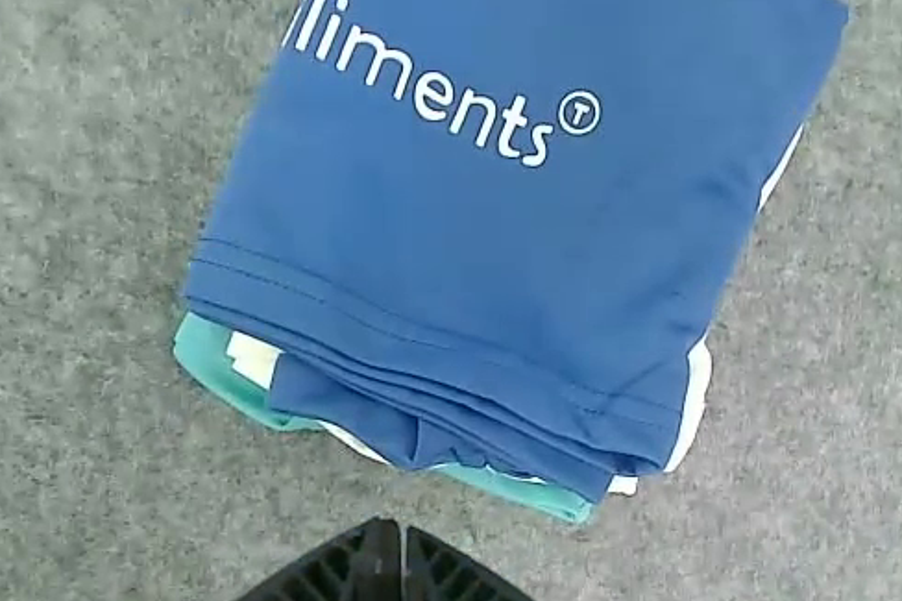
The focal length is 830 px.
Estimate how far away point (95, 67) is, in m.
0.252
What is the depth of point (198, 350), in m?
0.254
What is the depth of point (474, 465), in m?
0.250
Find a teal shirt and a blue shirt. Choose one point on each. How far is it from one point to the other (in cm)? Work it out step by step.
Teal shirt: pixel (222, 365), depth: about 25.2 cm
Blue shirt: pixel (514, 189), depth: about 24.6 cm
Offset in the image plane: about 10.2 cm
Depth offset = 25.2 - 24.6 = 0.6 cm
Straight-line distance = sqrt(offset in the image plane^2 + depth offset^2) = sqrt(10.2^2 + 0.6^2) = 10.2 cm
